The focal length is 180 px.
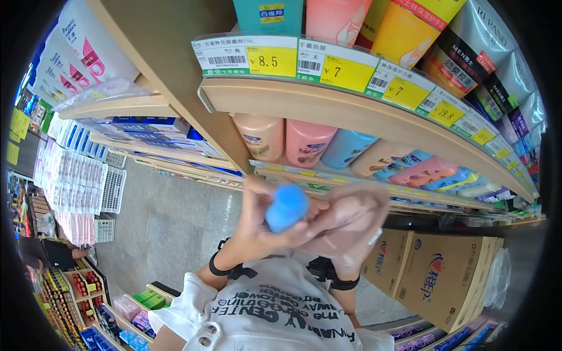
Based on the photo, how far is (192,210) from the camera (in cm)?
132.7

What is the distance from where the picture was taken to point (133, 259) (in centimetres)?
125.6

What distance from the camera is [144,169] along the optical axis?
1394 mm

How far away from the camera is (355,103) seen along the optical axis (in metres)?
0.121

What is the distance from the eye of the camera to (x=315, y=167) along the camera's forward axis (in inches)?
17.30

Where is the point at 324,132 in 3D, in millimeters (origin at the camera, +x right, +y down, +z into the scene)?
(67, -61, 258)

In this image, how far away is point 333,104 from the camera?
12.7cm

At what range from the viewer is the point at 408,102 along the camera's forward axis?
0.111 metres

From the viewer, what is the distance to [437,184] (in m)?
0.342

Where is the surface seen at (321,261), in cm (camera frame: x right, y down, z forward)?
(7.5, 15.6, 28.5)

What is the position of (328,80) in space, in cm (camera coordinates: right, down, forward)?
(3.7, -6.9, 11.8)

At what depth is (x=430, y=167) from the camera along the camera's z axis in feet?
0.872

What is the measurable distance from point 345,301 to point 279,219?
284 mm
